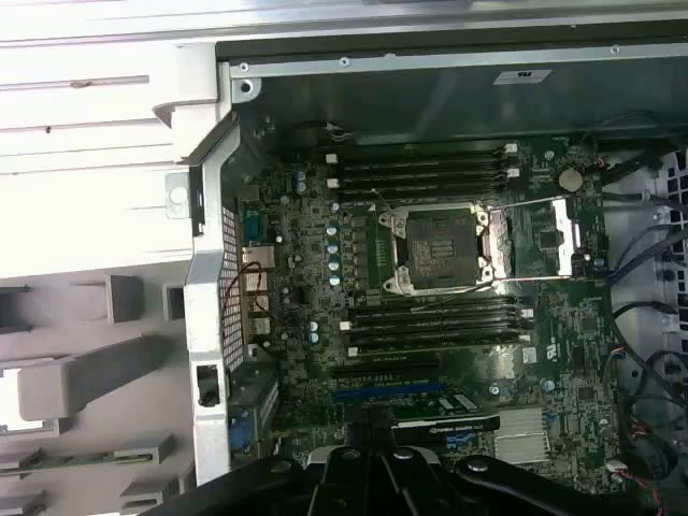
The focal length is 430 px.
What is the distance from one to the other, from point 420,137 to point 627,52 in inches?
6.32

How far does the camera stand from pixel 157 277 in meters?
0.37

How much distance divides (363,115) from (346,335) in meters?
0.17

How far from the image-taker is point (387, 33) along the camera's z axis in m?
0.21

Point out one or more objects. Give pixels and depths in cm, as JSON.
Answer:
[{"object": "empty cpu socket", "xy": [435, 247], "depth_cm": 35.8}]

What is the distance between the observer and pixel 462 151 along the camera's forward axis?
0.36m

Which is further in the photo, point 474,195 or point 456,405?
point 474,195

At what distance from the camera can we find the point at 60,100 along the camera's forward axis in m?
0.38

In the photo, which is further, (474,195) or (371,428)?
(474,195)

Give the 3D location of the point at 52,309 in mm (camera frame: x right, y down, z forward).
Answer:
(-251, 39, 362)

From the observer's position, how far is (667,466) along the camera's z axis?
13.81 inches

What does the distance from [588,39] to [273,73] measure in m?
0.16

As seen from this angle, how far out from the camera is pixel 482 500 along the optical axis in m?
0.10

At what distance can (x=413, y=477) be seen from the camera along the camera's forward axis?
100mm

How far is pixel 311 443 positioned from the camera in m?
0.35

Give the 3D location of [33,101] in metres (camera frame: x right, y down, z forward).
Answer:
(-0.277, -0.144, 0.375)

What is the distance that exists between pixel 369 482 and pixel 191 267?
0.486 ft

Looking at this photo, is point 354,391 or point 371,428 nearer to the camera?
point 371,428
